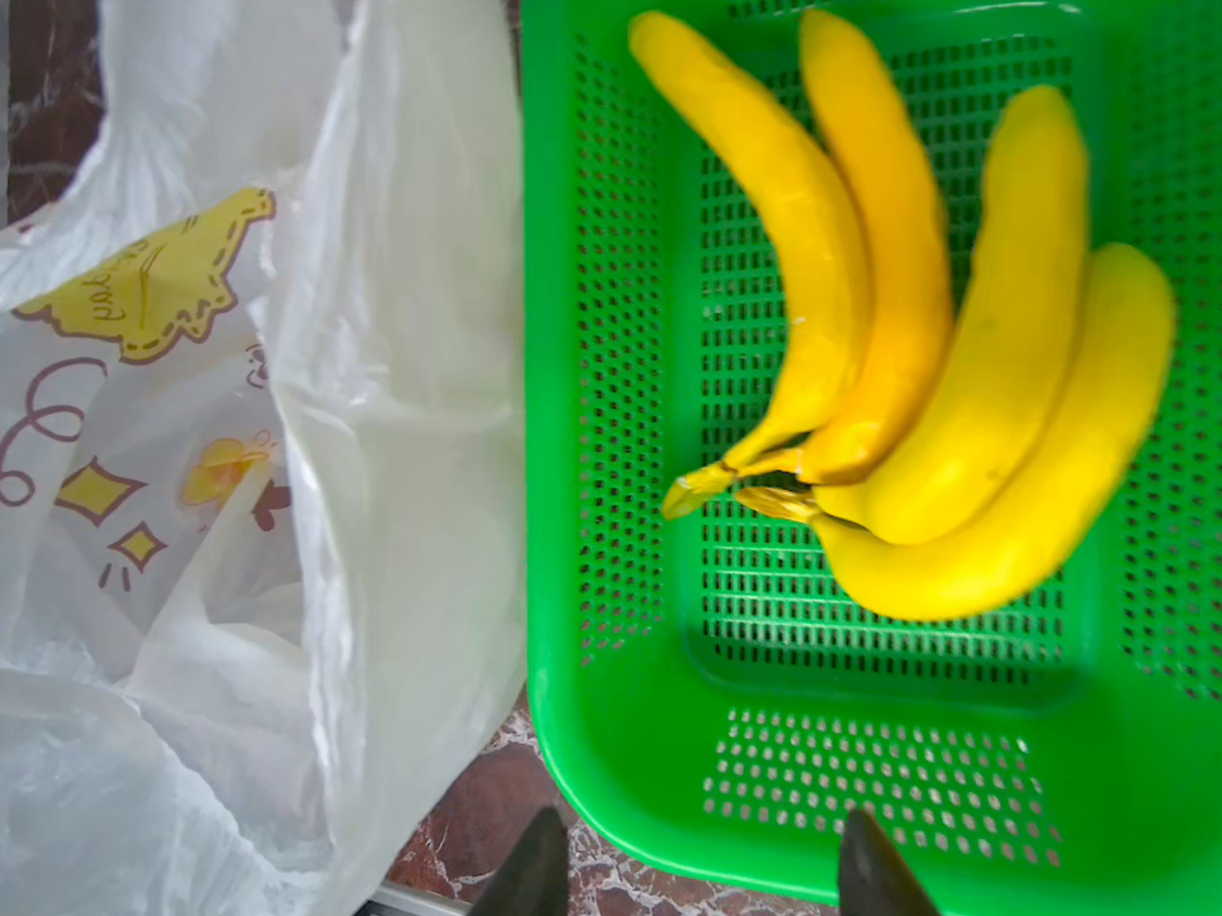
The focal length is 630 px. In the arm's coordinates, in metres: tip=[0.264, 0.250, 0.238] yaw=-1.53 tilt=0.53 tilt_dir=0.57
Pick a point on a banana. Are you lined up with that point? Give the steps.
Banana: pixel (967, 574)
Where the gripper would land: (827, 584)
Error right in the picture ≈ 0.054 m
Error up in the picture ≈ 0.019 m
Picture right, in the arm's axes = (cos(yaw), sin(yaw)) = (cos(-1.53), sin(-1.53)) = (0.041, -0.999)
Picture up, in the arm's axes = (-sin(yaw), cos(yaw)) = (0.999, 0.041)
Move = error right · picture right + error up · picture up = 0.054 · (0.041, -0.999) + 0.019 · (0.999, 0.041) = (0.021, -0.053) m
Target = tip + move = (0.264, 0.250) + (0.021, -0.053) = (0.285, 0.197) m
Length of the move = √(0.021² + (-0.053)²) = 0.057 m
Lined up (within 0.02 m)? 0.057 ≥ 0.02, so no
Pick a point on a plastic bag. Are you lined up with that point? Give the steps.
Plastic bag: pixel (20, 693)
Where the gripper would land: (827, 584)
Error right in the picture ≈ -0.231 m
Error up in the picture ≈ -0.016 m
Picture right, in the arm's axes = (cos(yaw), sin(yaw)) = (cos(-1.53), sin(-1.53)) = (0.041, -0.999)
Picture up, in the arm's axes = (-sin(yaw), cos(yaw)) = (0.999, 0.041)
Move = error right · picture right + error up · picture up = -0.231 · (0.041, -0.999) + (-0.016) · (0.999, 0.041) = (-0.025, 0.230) m
Target = tip + move = (0.264, 0.250) + (-0.025, 0.230) = (0.239, 0.480) m
Length of the move = √((-0.025)² + 0.230²) = 0.231 m
Lined up (within 0.02 m)? 0.231 ≥ 0.02, so no
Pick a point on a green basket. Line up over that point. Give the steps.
Green basket: pixel (1090, 747)
Where the gripper would land: (827, 584)
Error right in the picture ≈ 0.108 m
Error up in the picture ≈ -0.052 m
Picture right, in the arm's axes = (cos(yaw), sin(yaw)) = (cos(-1.53), sin(-1.53)) = (0.041, -0.999)
Picture up, in the arm's axes = (-sin(yaw), cos(yaw)) = (0.999, 0.041)
Move = error right · picture right + error up · picture up = 0.108 · (0.041, -0.999) + (-0.052) · (0.999, 0.041) = (-0.048, -0.110) m
Target = tip + move = (0.264, 0.250) + (-0.048, -0.110) = (0.216, 0.140) m
Length of the move = √((-0.048)² + (-0.110)²) = 0.120 m
Lined up before the move (within 0.02 m)? 0.120 ≥ 0.02, so no
